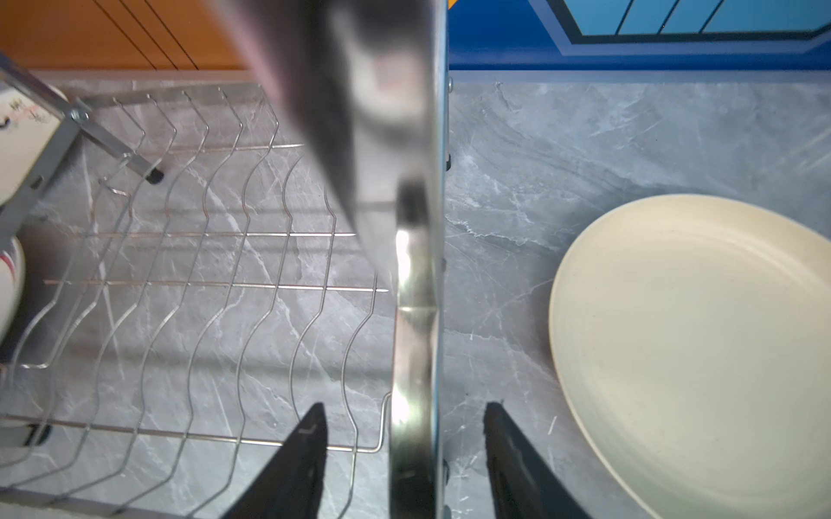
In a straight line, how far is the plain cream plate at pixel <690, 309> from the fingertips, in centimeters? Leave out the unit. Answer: 22.2
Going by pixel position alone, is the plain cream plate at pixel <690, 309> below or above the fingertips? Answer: above
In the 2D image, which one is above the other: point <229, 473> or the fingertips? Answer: the fingertips
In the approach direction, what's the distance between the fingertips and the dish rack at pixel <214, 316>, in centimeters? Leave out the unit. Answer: 13.6
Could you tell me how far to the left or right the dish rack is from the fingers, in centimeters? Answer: left 15.8
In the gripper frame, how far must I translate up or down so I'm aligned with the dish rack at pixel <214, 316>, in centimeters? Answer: down 6.8
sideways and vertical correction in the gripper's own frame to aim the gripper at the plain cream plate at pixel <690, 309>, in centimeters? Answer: right 19.7, then down 3.5
